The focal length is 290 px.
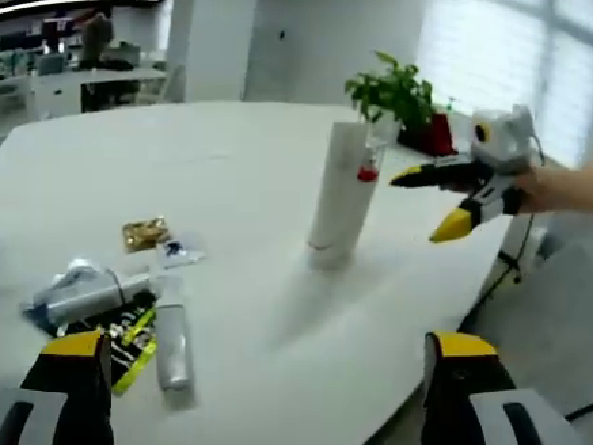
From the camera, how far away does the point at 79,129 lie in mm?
664

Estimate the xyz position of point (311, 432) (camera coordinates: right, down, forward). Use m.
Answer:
(0.017, 0.175, 0.195)

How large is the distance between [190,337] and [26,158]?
65.1 centimetres

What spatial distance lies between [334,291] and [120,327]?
0.248 m

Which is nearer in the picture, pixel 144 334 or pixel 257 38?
pixel 144 334

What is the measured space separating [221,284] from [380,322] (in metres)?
0.191

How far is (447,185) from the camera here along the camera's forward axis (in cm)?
35.3

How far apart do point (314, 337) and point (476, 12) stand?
9.084 feet

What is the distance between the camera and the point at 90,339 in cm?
8.1

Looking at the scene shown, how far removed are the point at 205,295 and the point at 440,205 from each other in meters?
0.590

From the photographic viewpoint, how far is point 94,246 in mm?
315

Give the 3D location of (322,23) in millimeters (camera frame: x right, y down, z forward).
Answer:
(345, -2224, 2695)

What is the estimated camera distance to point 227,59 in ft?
8.747

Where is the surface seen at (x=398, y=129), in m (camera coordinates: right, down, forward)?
(0.438, -0.385, 1.126)

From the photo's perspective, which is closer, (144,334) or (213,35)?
(144,334)

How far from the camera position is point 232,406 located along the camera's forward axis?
0.666ft

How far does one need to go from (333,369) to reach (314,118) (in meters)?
1.121

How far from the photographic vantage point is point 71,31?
2.788m

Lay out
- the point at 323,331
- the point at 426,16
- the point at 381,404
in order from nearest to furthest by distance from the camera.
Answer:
the point at 381,404 → the point at 323,331 → the point at 426,16

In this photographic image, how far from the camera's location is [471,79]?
1.896m

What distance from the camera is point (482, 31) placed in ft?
5.414

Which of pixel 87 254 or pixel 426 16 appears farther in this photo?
pixel 426 16

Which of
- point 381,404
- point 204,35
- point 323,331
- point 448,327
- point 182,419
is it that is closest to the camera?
point 182,419
